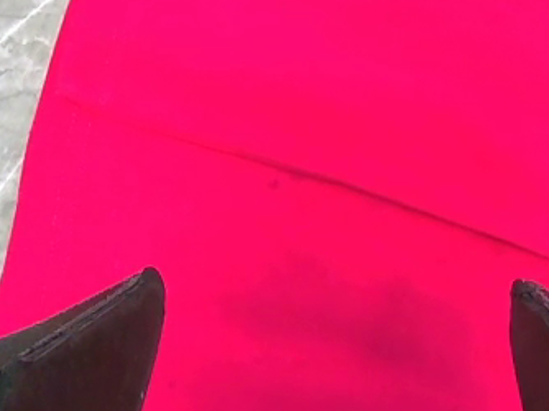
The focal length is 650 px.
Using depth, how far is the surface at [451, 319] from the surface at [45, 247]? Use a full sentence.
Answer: A straight line from the surface at [451, 319] to the surface at [45, 247] would be 0.164 meters long.
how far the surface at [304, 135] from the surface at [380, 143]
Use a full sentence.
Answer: The distance of the surface at [304, 135] from the surface at [380, 143] is about 0.031 meters.
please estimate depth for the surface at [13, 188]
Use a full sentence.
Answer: Relative to the camera, the surface at [13, 188] sits at a depth of 0.257 meters.
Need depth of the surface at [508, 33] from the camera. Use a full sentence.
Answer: The camera is separated from the surface at [508, 33] by 0.261 meters.
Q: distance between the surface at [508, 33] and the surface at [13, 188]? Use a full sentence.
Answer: The segment joining the surface at [508, 33] and the surface at [13, 188] has a length of 0.206 meters.
